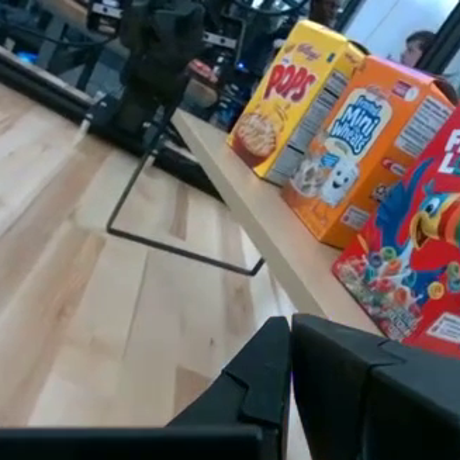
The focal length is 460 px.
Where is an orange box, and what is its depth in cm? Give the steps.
Position in the image: (393, 107)
Edge pixels: (304, 220), (420, 72)
Size in pixels = sqrt((420 - 304)^2 + (220 - 72)^2) = 188 px
Physical size: about 12.4 cm
Distance = focal length * physical size / size in pixels = 460 * 12.4 / 188 = 30.3 cm
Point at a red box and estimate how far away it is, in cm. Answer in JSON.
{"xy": [453, 269], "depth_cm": 22.7}
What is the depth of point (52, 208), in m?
0.478
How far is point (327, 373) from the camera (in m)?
0.077
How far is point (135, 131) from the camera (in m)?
0.717
